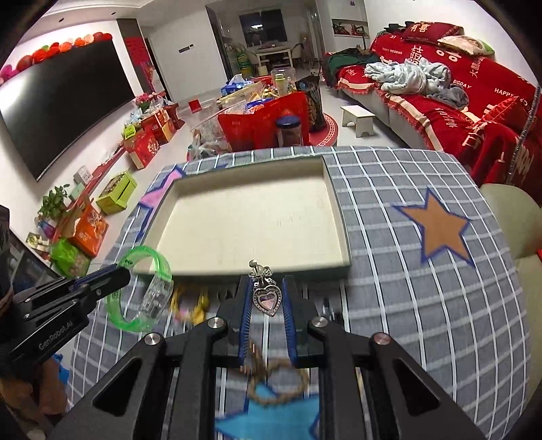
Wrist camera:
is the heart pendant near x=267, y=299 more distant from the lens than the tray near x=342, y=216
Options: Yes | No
No
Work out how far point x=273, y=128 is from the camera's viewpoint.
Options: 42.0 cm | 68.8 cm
68.8 cm
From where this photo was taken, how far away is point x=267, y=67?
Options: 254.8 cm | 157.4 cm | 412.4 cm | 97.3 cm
412.4 cm
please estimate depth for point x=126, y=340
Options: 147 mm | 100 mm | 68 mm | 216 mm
216 mm
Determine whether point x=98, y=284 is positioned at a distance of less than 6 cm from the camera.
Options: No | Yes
No
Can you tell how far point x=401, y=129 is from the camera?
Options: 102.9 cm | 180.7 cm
102.9 cm
